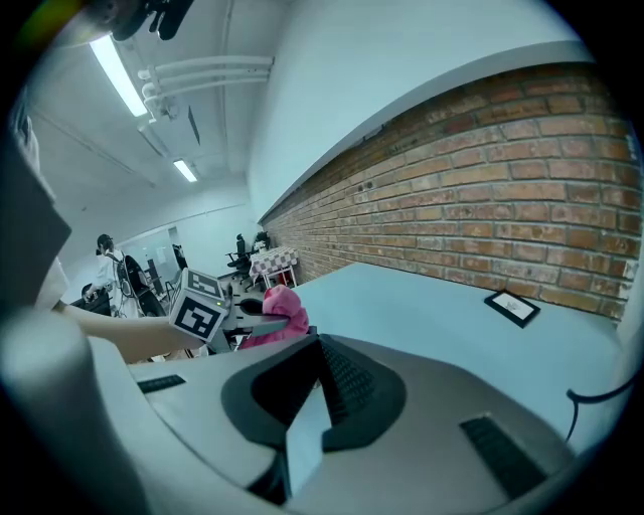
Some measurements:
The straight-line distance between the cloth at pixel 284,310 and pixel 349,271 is 25.8 inches.
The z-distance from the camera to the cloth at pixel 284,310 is 10.1 inches.
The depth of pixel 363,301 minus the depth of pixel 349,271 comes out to -12.7 inches.
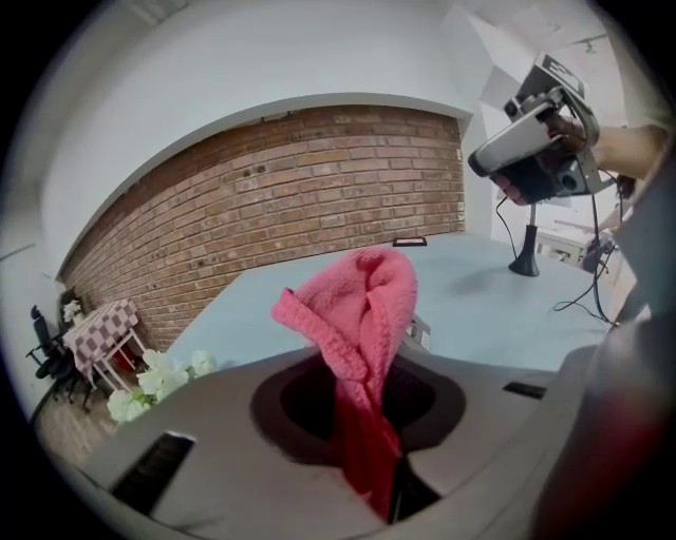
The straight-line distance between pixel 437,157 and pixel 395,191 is 12.9 inches.
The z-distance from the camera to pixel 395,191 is 28.3 inches.
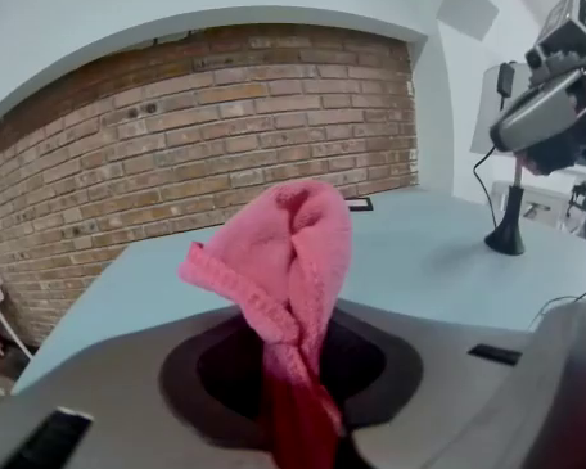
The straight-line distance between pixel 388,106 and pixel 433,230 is 22.1 inches.
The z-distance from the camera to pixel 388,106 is 26.1 inches.
